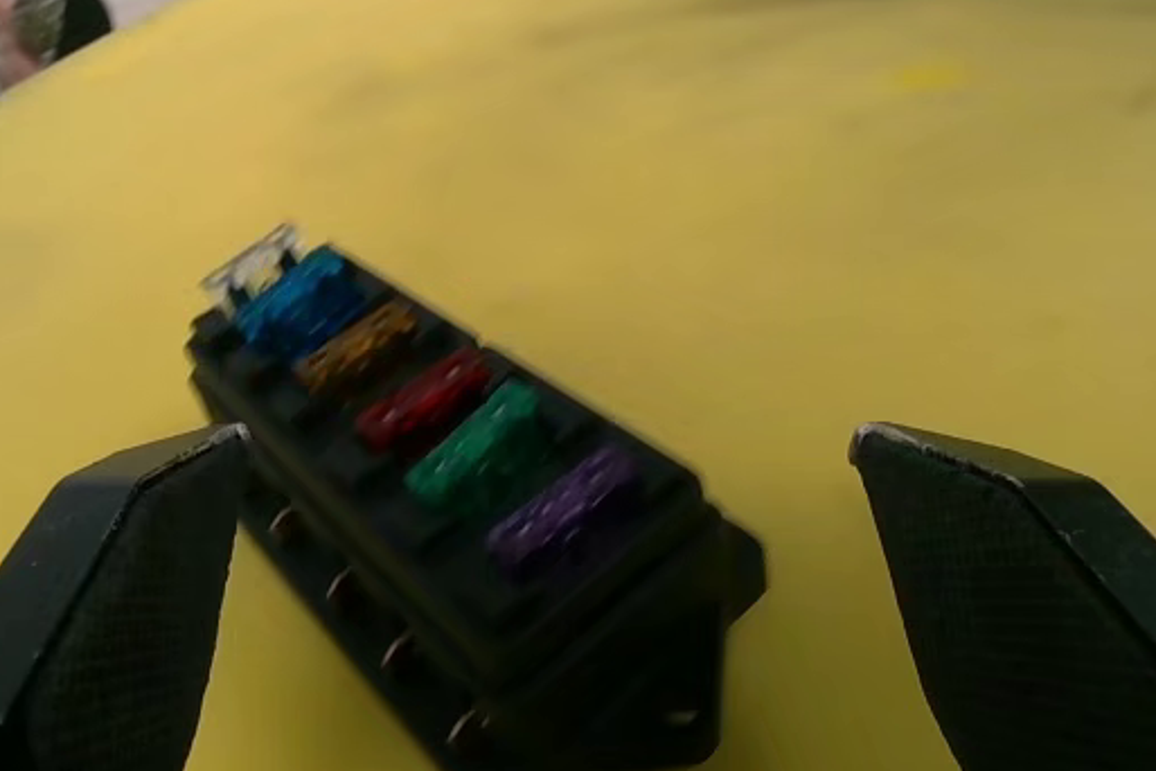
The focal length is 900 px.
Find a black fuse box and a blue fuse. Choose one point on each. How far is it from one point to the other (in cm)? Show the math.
Black fuse box: at (557, 672), depth ≈ 10.3 cm
Blue fuse: at (314, 300), depth ≈ 15.6 cm
Gap in the image plane ≈ 6.1 cm
Depth gap = 15.6 − 10.3 = 5.3 cm
Straight-line distance = √(gap in the image plane² + depth gap²) = √(6.1² + 5.3²) = 8.1 cm
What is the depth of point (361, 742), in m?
0.124
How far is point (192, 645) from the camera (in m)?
0.083
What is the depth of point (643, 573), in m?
0.108
